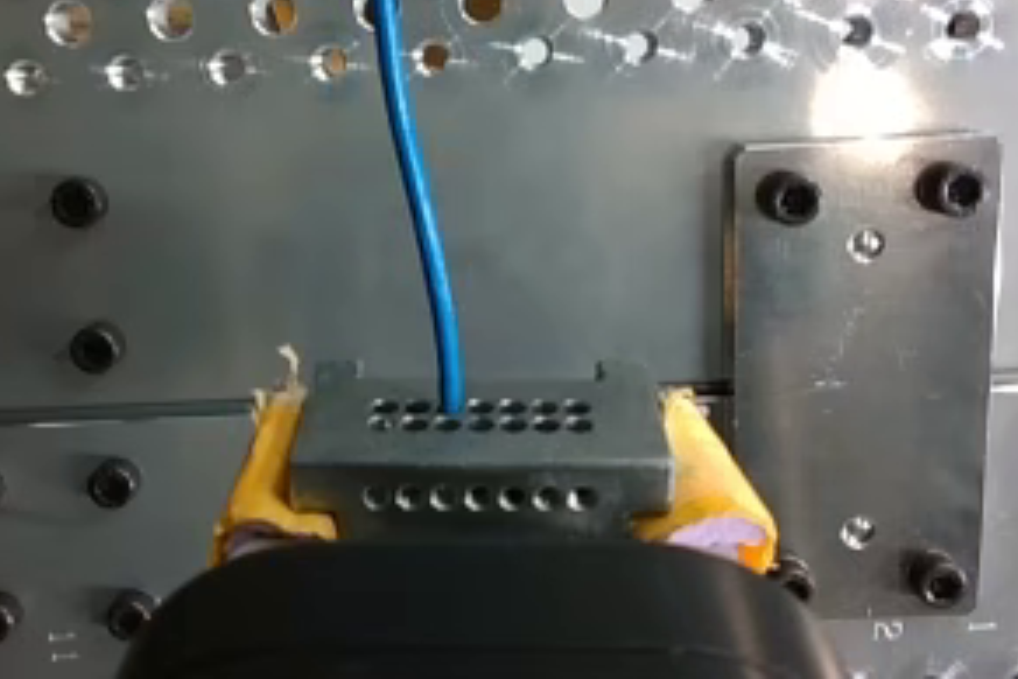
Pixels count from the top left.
[request] What's the camera depth reading for the grey connector @ (x=477, y=428)?
[reply] ~11.7 centimeters
[request] width of the bolted metal plate @ (x=858, y=365)?
[reply] ~5.2 centimeters
[request] Depth estimate for the bolted metal plate @ (x=858, y=365), please.
[reply] ~21.1 centimeters
[request] What is the real-world size of the bolted metal plate @ (x=858, y=365) at its longest?
[reply] ~10.0 centimeters
